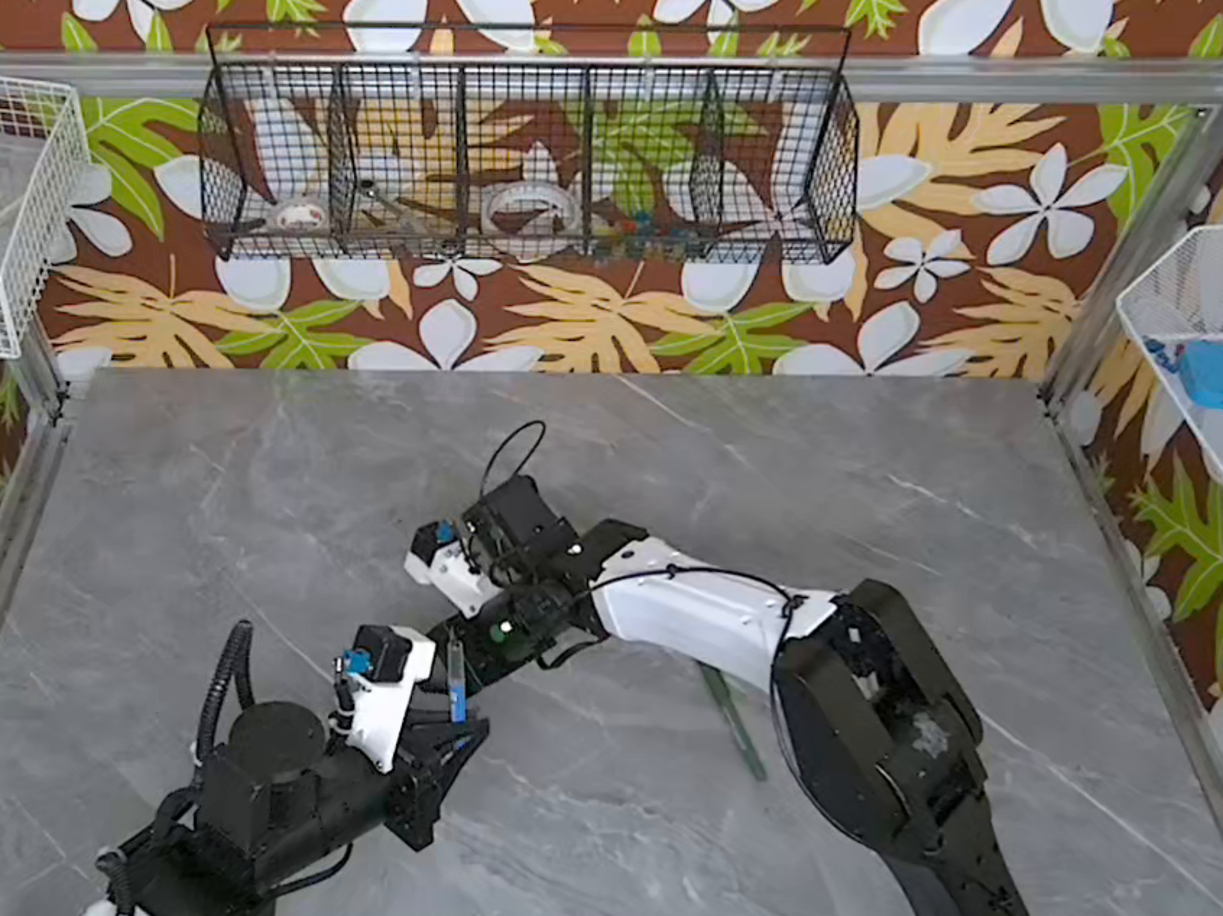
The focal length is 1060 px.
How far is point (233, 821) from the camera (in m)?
0.612
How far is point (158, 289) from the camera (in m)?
1.163
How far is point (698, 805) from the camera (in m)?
0.918
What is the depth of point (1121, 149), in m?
1.030
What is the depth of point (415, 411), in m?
1.212
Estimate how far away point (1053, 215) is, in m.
1.091
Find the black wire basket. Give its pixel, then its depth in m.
(609, 148), 0.995 m
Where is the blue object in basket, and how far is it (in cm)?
(1217, 372), 87.5 cm
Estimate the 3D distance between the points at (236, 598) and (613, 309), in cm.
51.5
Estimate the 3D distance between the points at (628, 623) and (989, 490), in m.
0.615
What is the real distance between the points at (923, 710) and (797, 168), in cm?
58.5
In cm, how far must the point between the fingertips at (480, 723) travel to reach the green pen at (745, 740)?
28.7
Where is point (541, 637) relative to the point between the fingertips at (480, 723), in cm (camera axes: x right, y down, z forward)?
4.8, -5.4, 7.3
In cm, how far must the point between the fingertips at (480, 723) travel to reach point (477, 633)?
11.8
